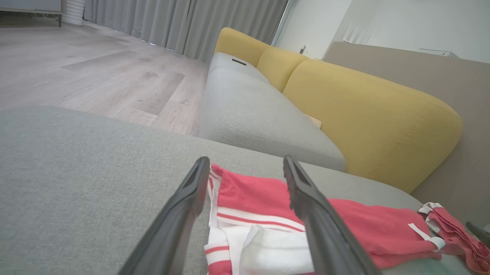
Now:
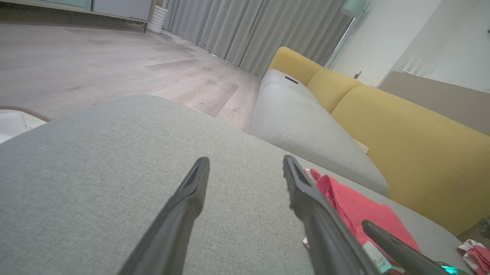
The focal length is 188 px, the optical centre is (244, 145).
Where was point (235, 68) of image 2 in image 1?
[178, 56]
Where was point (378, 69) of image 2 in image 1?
[320, 41]
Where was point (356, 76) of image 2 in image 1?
[301, 51]
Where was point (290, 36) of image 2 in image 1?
[232, 15]
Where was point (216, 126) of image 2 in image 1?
[128, 134]
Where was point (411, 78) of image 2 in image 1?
[352, 47]
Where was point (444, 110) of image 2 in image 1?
[384, 73]
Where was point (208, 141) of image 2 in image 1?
[107, 162]
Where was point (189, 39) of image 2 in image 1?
[119, 29]
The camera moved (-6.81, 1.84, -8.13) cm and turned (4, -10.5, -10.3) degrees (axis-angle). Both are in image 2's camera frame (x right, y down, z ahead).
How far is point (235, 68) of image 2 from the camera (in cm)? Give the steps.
In image 1: (178, 56)
Lens distortion: small
With the camera's turn undone = (178, 56) rotated by (-4, 10.5, 10.3) degrees = (230, 68)
Parallax in x = 230 - 235 = -5 px, too small to triangulate
Depth by eye ≈ 325.4 cm
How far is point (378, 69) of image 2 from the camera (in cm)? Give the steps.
In image 1: (320, 41)
Lens distortion: small
With the camera's turn undone = (320, 41) rotated by (-4, 10.5, 10.3) degrees = (378, 67)
Parallax in y = 67 - 69 = -2 px, too small to triangulate
Depth by eye ≈ 182.1 cm
